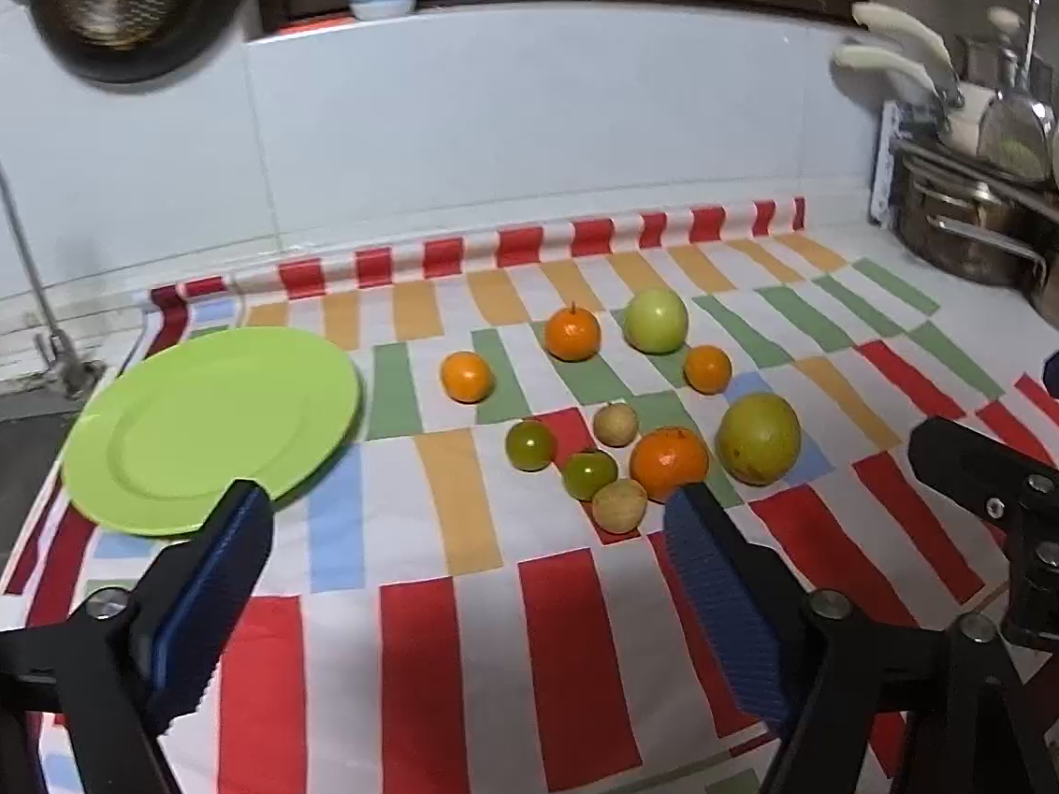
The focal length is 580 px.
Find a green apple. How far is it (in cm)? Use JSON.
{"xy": [653, 316], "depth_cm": 39.5}
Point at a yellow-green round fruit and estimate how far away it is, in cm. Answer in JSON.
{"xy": [757, 442], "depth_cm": 27.1}
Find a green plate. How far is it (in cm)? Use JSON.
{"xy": [258, 405], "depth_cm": 38.4}
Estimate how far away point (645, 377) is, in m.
0.385
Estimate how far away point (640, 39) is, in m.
0.486
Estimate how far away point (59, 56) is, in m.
0.374
